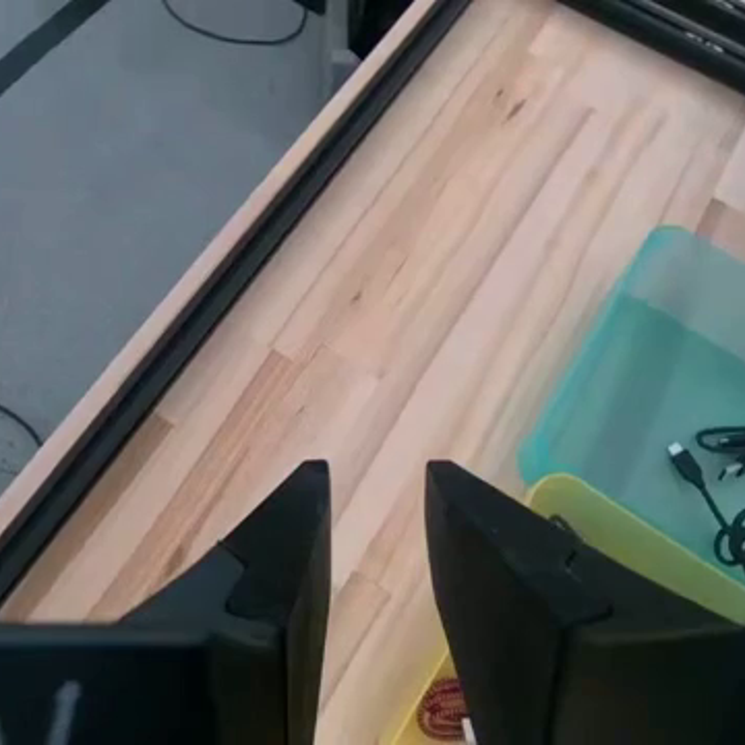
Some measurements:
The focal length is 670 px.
Taken left-right from the claw, the translucent teal plastic bin located at (x=710, y=352) is located 26.1cm to the right.
To reach the yellow bin located at (x=613, y=530), the hand has to go right.
The approach depth from the fingertips to the translucent teal plastic bin located at (x=710, y=352) is about 34.9cm.
